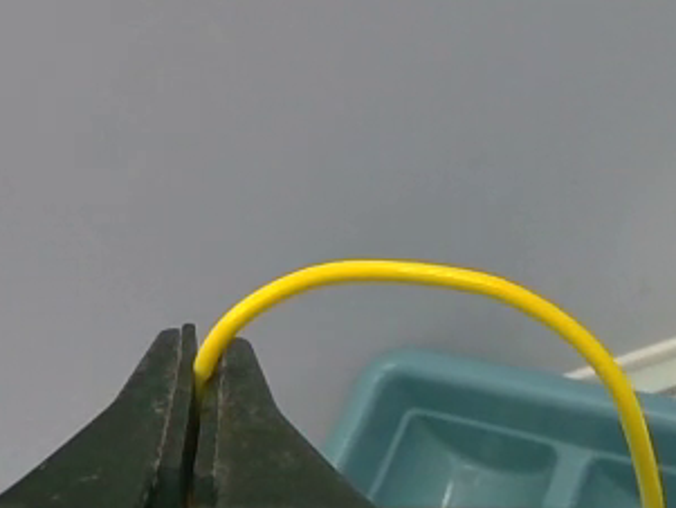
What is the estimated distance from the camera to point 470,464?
597 millimetres

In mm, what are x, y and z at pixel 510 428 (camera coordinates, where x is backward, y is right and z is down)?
(-561, 106, 108)

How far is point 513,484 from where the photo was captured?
57.4 cm

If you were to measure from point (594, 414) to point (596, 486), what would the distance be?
0.163 ft

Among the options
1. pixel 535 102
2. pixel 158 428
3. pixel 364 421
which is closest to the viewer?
pixel 158 428

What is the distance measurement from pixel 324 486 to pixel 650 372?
583 mm

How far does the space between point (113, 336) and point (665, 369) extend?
1.217ft

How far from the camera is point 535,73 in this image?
44.3 cm

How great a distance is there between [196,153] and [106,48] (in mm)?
75

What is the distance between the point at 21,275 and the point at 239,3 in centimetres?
20.5

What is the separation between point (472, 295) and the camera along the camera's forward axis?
0.558 metres

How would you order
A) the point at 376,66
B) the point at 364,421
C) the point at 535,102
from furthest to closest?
the point at 364,421
the point at 535,102
the point at 376,66

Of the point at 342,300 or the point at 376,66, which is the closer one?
the point at 376,66

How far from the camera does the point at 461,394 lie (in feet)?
1.849

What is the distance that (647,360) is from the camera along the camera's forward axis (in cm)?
62.6

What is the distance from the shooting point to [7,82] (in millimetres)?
394

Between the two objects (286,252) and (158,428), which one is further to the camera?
(286,252)

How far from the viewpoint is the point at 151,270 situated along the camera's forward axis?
19.51 inches

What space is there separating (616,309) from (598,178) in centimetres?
12.2

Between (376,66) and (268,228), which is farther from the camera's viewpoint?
(268,228)

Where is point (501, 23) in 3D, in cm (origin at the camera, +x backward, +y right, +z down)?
(-41.9, 7.5, -10.7)

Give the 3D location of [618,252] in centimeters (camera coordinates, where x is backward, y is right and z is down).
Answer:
(-55.0, 16.8, -0.1)

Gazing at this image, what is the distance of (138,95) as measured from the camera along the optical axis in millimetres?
412
